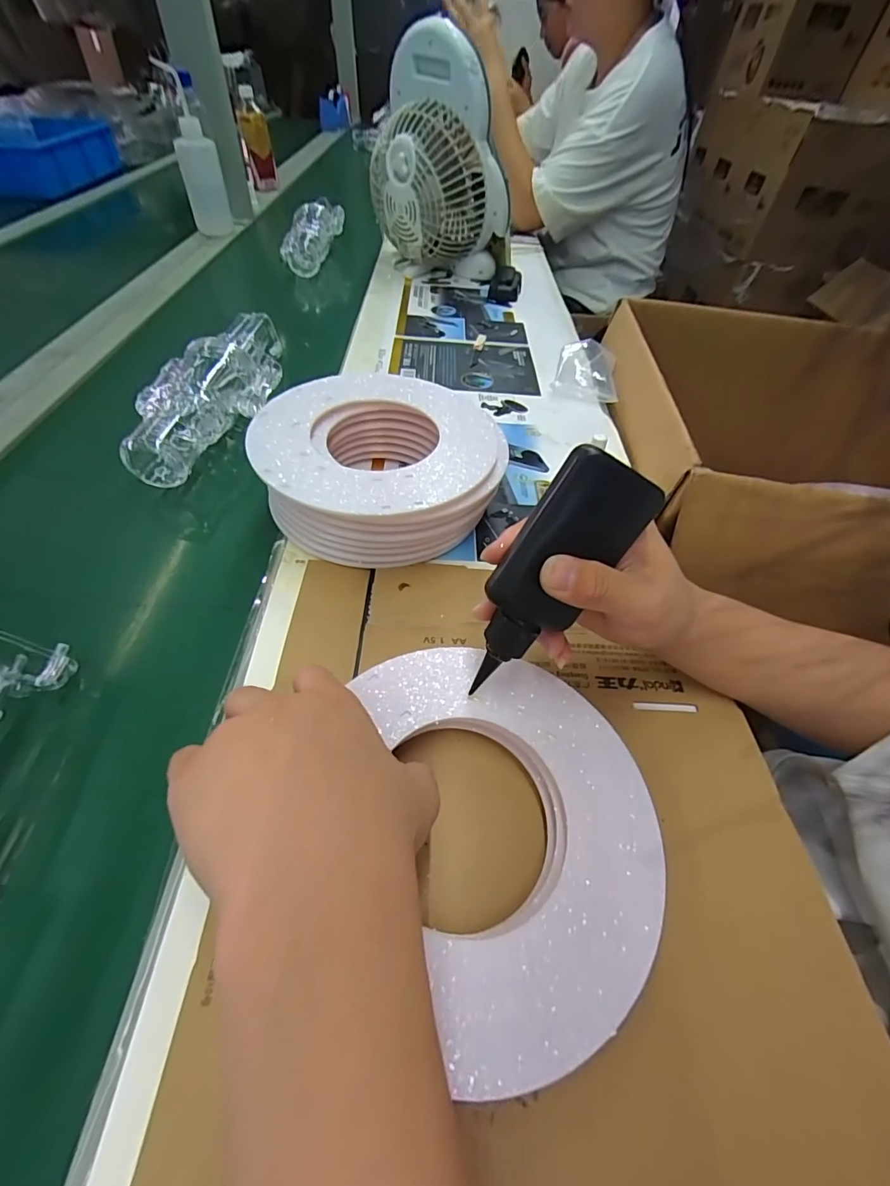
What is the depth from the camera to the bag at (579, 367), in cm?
60.3
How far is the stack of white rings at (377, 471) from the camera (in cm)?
40.0
